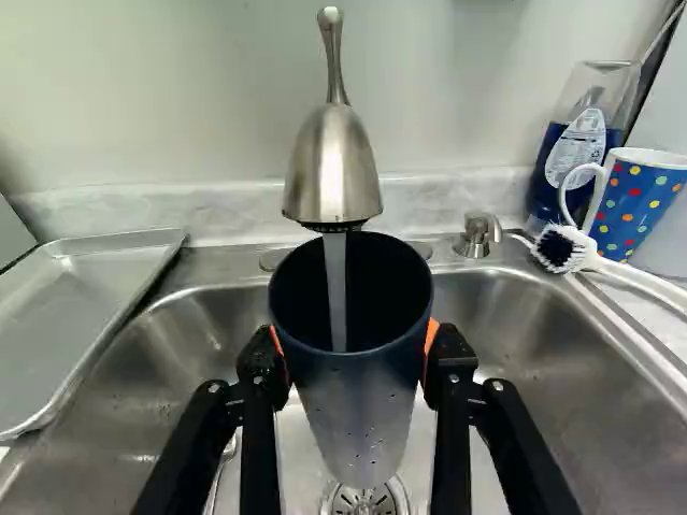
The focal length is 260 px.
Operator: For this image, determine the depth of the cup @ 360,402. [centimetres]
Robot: Approx. 10.2 centimetres
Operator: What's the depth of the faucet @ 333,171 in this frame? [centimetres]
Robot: Approx. 12.1 centimetres
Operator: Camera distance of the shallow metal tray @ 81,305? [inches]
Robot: Approx. 12.9 inches
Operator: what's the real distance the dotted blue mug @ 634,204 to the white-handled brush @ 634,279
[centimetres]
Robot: Approx. 9.0 centimetres
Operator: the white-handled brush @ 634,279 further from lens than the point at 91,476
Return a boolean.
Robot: True
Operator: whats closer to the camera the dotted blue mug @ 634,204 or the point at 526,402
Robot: The dotted blue mug @ 634,204
